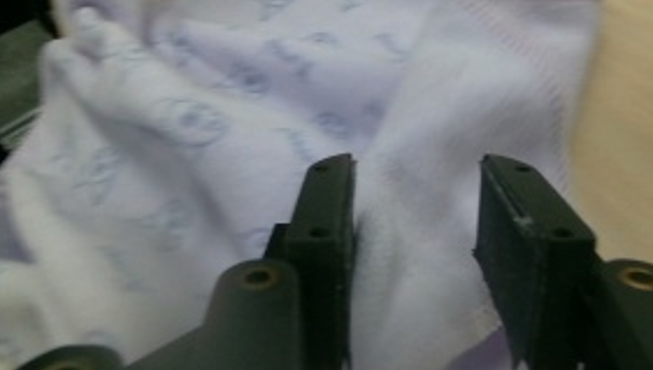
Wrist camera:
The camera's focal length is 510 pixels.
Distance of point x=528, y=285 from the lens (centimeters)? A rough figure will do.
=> Around 8 cm
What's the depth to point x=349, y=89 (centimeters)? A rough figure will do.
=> Around 20 cm
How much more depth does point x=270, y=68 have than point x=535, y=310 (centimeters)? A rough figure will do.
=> Around 15 cm
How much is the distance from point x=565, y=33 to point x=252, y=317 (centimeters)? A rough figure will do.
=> Around 19 cm
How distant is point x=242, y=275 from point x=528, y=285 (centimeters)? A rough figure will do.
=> Around 4 cm
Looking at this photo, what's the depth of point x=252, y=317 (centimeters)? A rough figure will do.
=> Around 6 cm
